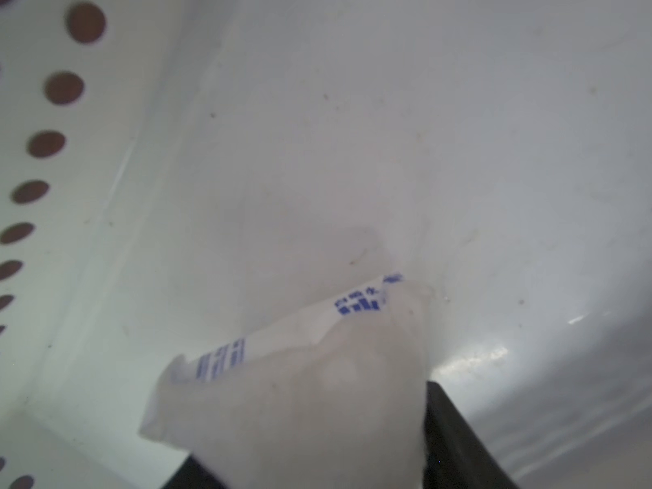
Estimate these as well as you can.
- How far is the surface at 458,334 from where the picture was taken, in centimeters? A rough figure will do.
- That's 10 centimeters.
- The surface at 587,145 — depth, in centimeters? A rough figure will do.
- Maybe 7 centimeters.
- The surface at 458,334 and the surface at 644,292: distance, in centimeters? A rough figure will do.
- It's about 5 centimeters.
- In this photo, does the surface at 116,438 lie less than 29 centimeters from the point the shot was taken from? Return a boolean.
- true
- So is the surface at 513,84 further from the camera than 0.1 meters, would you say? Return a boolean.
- false
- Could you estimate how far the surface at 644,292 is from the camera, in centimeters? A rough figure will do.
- It's about 8 centimeters away.
